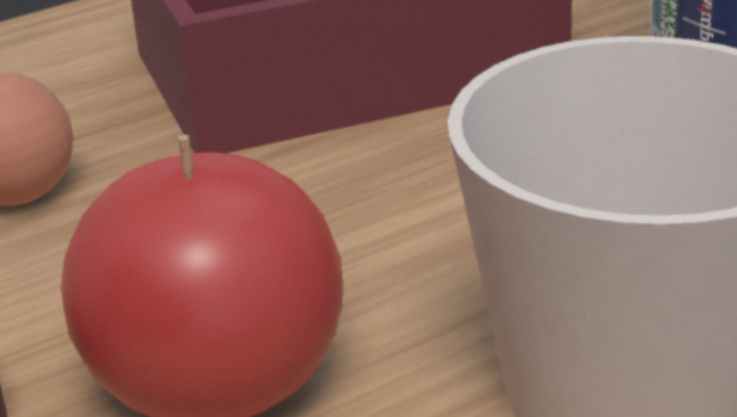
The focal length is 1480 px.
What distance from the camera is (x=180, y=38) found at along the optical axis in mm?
455

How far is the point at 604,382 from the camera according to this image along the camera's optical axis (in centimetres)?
32.1

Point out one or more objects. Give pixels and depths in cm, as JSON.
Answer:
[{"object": "tray", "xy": [343, 30], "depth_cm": 47.1}, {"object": "cup", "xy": [642, 292], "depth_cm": 30.1}, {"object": "ball", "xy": [4, 138], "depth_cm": 43.1}]

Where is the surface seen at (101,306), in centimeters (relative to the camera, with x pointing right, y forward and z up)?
(-5.9, 33.0, -2.2)

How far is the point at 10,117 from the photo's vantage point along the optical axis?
17.02 inches

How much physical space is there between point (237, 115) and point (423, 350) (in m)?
0.125

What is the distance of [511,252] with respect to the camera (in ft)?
1.027

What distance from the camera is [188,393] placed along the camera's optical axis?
0.333m

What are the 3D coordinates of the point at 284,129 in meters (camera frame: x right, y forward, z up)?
(-0.027, 0.481, 0.025)

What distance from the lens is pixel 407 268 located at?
415 mm

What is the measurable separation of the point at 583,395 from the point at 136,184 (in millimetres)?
112

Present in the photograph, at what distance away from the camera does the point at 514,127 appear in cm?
35.6

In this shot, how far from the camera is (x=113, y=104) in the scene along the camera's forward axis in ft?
1.678
